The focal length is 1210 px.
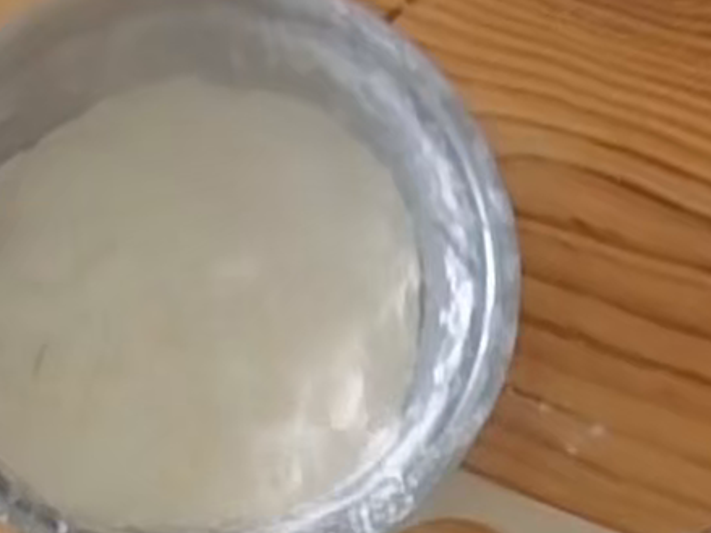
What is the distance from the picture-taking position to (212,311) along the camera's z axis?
477 mm

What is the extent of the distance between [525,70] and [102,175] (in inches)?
7.63

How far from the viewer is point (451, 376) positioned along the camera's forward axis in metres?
0.44

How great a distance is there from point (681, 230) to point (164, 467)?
251mm

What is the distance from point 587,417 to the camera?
51.8cm

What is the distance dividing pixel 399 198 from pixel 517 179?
6.8 centimetres

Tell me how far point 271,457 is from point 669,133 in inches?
9.40

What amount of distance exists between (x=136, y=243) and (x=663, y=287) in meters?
0.23

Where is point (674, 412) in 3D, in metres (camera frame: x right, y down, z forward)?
(0.131, 0.061, 0.527)

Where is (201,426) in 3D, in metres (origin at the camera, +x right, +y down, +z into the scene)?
(-0.058, 0.061, 0.455)

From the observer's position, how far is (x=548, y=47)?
0.56 m

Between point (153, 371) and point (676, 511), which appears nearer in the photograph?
point (153, 371)

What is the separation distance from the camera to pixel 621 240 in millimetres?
541

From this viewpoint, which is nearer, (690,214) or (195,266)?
(195,266)

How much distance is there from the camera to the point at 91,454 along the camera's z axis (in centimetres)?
43.9

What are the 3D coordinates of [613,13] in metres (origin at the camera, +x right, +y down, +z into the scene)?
(0.114, -0.114, 0.566)

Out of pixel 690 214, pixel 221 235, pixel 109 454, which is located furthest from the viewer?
pixel 690 214

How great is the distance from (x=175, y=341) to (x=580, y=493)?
0.579 ft

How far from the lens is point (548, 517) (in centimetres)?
49.4

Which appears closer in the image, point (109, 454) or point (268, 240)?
point (109, 454)

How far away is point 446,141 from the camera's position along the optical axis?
460 mm

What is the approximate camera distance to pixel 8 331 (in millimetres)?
449

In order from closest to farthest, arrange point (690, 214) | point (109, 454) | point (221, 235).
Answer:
point (109, 454)
point (221, 235)
point (690, 214)
